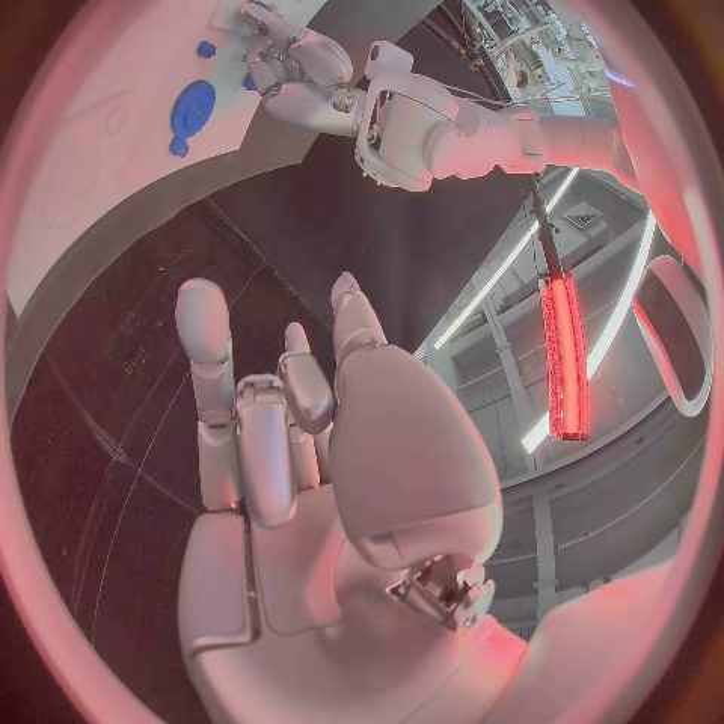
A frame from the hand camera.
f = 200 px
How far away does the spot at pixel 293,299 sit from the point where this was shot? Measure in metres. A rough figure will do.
Approximately 0.92 m.
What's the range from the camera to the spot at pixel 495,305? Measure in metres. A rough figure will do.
The spot at pixel 495,305 sits about 2.76 m away.
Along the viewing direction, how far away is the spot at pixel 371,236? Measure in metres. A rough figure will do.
About 0.95 m.
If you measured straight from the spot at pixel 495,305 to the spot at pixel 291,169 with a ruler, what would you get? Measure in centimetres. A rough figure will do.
I get 326 cm.
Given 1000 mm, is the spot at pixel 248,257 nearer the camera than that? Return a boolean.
True
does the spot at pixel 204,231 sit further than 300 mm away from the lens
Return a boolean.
True
